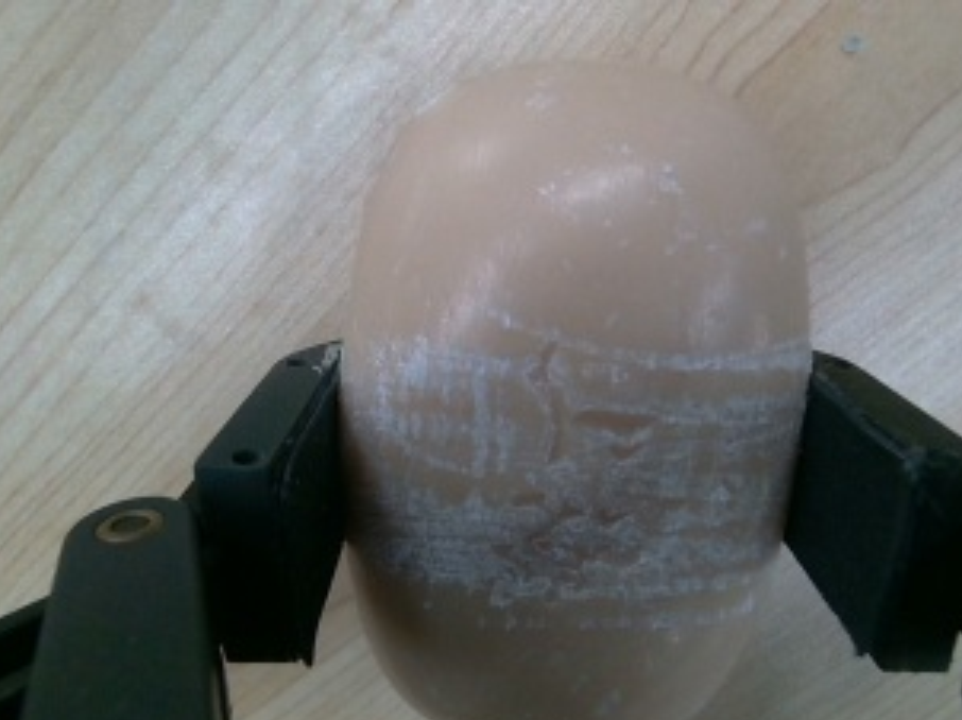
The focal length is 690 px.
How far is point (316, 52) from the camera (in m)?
0.093
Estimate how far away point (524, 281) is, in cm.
6.1
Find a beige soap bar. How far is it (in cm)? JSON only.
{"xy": [578, 358], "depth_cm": 6.3}
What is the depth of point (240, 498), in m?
0.065
